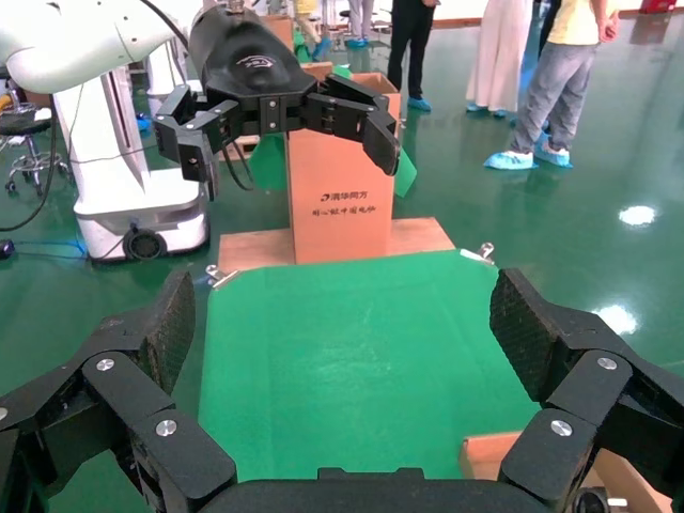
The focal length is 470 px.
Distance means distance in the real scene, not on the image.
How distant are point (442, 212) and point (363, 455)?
6.304 feet

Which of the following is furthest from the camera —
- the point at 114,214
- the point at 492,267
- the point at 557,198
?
the point at 557,198

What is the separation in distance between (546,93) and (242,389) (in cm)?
260.5

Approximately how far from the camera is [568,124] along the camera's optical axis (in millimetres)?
2837

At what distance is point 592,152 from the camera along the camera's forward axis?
3.06 meters

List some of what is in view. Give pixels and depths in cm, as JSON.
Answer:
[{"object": "tall cardboard carton", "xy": [342, 192], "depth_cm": 180.6}]

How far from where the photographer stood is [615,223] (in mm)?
2321

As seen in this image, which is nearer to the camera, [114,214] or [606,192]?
[114,214]

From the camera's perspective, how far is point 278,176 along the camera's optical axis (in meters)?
2.44

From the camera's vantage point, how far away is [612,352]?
0.354 ft

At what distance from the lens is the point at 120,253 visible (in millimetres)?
2141

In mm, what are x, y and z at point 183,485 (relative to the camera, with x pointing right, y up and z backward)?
(-24, -35, -69)

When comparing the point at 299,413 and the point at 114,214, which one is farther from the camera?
the point at 114,214

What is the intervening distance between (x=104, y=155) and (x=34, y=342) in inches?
32.17

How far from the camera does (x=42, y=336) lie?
68.01 inches

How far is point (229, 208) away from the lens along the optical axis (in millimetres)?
2516

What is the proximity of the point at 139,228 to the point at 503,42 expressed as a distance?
2.83 m

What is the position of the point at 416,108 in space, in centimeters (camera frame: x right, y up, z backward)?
(60.1, 120.9, -385.7)
